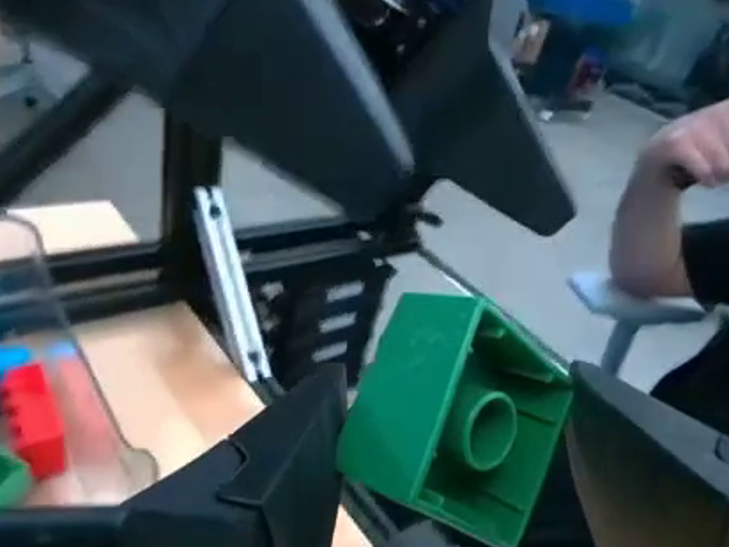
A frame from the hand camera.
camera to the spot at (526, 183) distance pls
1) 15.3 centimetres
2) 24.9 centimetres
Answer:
1
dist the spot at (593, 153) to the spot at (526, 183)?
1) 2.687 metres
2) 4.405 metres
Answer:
2
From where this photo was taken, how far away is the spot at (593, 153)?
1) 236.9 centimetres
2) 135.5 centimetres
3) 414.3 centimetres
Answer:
3
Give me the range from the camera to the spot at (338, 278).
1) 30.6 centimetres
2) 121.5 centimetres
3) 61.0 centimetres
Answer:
3
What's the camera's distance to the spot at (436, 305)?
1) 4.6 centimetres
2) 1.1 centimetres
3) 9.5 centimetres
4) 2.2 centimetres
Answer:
3
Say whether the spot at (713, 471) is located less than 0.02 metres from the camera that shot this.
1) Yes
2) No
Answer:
2
